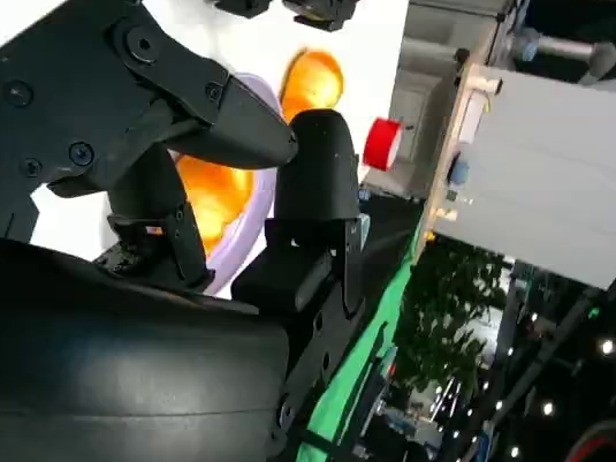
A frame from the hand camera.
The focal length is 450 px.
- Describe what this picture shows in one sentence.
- A black robotic gripper reaches over a white table holding a purple dish, orange-brown bread-like items and a small red roll-shaped object, with a cluttered room and some greenery in the background.
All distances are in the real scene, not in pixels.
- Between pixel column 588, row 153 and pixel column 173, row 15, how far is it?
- 7 feet
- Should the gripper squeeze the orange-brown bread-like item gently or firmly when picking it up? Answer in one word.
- Gently
